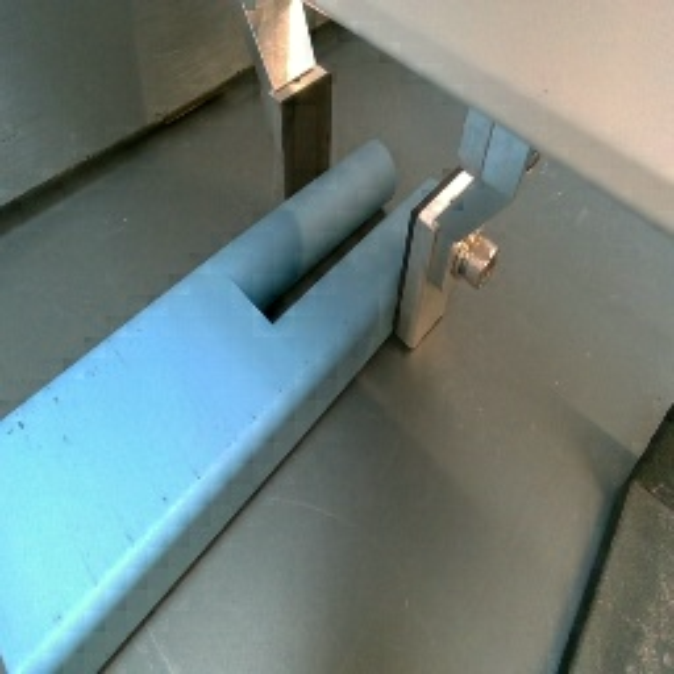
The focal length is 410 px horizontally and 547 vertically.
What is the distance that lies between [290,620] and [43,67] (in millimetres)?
181

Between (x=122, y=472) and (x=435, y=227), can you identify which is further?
(x=435, y=227)

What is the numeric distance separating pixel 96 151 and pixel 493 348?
17.0 centimetres

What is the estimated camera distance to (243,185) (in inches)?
6.96

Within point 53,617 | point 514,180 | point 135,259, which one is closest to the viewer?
point 53,617

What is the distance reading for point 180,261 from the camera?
0.505 feet

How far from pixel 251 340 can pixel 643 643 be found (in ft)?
0.35

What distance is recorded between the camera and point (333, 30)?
24.8 cm

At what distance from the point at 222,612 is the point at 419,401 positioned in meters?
0.07

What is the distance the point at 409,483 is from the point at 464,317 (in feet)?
0.17

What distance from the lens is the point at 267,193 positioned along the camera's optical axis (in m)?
0.17

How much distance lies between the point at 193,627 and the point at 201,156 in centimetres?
14.8

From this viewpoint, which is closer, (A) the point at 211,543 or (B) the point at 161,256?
(A) the point at 211,543

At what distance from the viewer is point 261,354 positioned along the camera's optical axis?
11.1cm

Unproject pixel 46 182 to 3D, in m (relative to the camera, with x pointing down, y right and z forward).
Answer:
(-0.048, -0.114, 0.165)

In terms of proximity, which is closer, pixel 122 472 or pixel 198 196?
pixel 122 472

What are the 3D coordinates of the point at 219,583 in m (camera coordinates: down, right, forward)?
(0.045, -0.027, 0.100)

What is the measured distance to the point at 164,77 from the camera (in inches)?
7.45

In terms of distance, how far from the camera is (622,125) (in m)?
0.05

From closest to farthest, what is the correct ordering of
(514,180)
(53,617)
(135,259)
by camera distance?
(53,617)
(514,180)
(135,259)

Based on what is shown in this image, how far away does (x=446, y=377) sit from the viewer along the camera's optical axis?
0.426ft

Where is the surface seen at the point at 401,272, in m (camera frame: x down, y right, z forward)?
(-0.016, 0.023, 0.131)

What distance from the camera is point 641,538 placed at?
10.0cm
